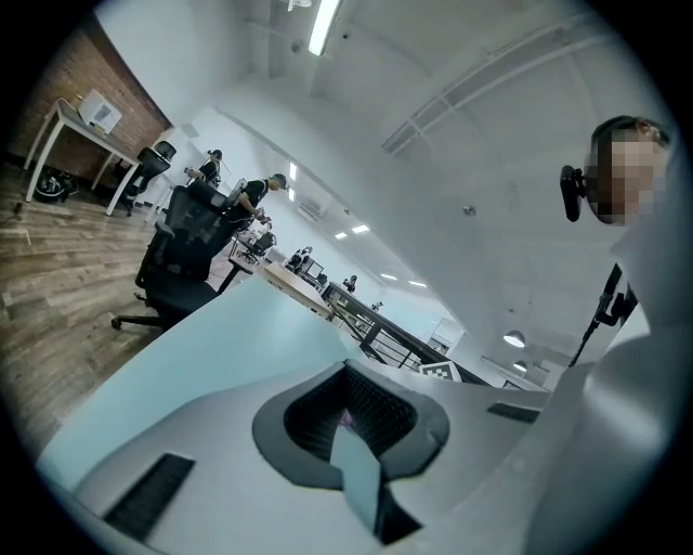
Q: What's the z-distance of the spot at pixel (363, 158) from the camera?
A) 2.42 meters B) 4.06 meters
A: A
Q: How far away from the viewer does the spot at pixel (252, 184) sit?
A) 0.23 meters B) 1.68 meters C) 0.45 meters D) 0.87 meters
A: B
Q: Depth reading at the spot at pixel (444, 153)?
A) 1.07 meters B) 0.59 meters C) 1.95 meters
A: C
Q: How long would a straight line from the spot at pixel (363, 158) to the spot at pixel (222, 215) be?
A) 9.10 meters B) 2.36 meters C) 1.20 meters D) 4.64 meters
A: B
